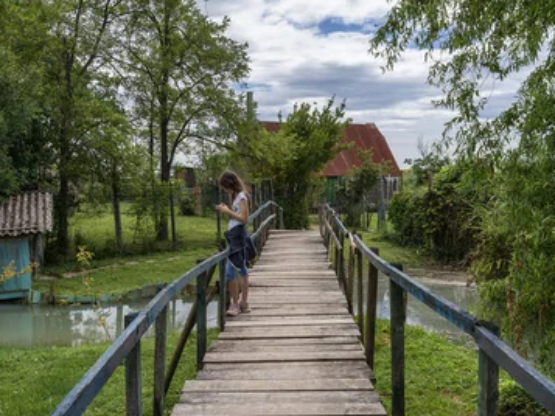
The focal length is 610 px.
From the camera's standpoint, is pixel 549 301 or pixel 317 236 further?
pixel 317 236

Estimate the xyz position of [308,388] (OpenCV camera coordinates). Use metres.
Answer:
(0.21, 1.27, 4.31)

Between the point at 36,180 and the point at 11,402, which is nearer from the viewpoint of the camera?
the point at 11,402

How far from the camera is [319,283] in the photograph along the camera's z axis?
9309 millimetres

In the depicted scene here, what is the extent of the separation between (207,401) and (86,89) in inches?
715

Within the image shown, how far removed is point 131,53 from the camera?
23.2m

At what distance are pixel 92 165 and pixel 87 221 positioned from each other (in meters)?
10.4

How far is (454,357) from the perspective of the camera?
908 cm

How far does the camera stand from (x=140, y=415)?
2.69 meters

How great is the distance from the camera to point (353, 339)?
5730 millimetres

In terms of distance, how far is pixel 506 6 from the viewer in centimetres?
470

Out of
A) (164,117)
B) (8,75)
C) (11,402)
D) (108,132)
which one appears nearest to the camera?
(11,402)

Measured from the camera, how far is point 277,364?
5000mm

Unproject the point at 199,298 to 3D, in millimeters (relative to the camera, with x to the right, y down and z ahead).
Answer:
(-648, 755, 5041)

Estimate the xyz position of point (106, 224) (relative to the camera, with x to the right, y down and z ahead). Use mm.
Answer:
(-8268, 790, 29015)

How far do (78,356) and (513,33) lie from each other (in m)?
7.38

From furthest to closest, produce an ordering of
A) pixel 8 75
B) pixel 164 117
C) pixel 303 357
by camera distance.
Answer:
pixel 164 117
pixel 8 75
pixel 303 357

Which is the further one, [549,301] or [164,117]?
[164,117]

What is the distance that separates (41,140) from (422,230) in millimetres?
12859

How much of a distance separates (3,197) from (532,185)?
600 inches

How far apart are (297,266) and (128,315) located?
336 inches

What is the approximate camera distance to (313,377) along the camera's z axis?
4.59m

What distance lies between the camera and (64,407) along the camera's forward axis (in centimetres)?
183
